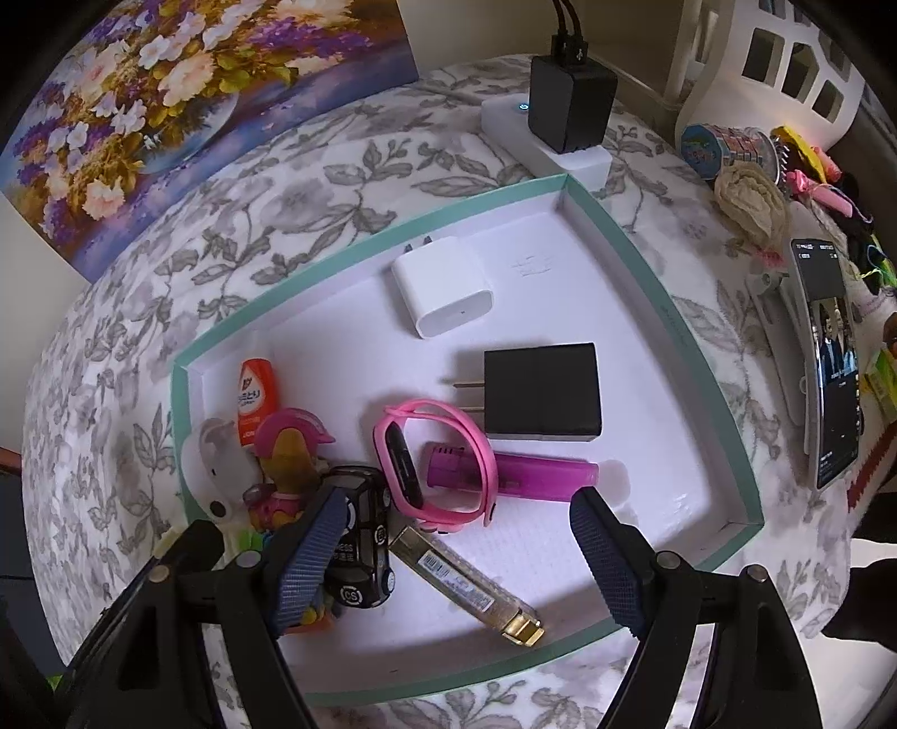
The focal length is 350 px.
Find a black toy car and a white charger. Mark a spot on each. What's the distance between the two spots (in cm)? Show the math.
Black toy car: pixel (359, 578), depth ≈ 13.7 cm
White charger: pixel (447, 292), depth ≈ 16.1 cm
Gap across the image ≈ 13.9 cm
Depth gap = 16.1 − 13.7 = 2.4 cm
Total distance = √(gap across the image² + depth gap²) = √(13.9² + 2.4²) = 14.1 cm
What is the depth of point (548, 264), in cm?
18.7
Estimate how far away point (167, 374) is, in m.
0.211
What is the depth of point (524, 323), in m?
0.179
